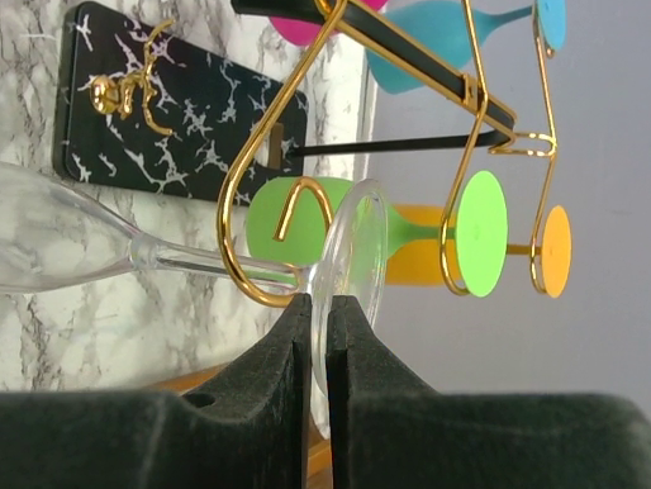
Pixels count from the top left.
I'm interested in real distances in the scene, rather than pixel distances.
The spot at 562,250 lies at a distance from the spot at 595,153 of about 18.4 cm.
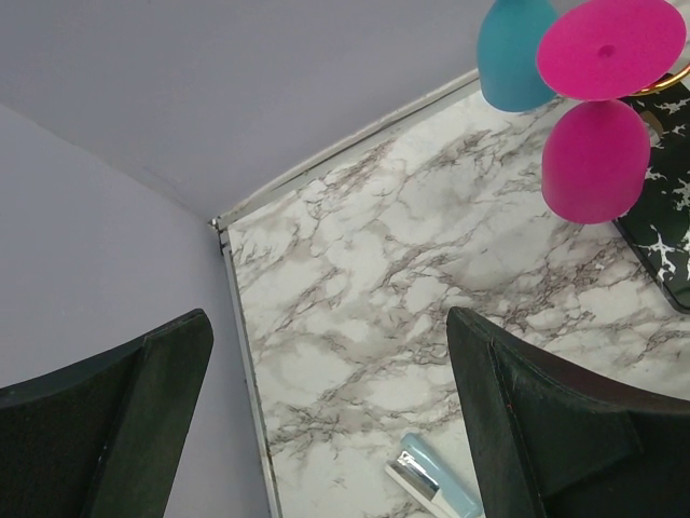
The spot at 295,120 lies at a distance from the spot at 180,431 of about 57.0 cm.
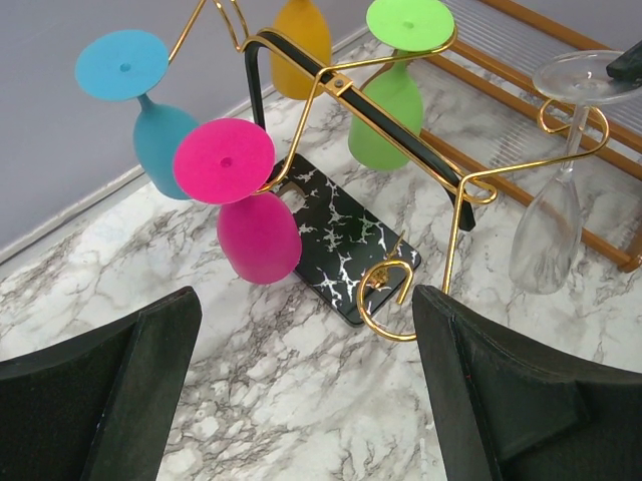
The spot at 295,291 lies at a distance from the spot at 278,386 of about 12.5 cm.
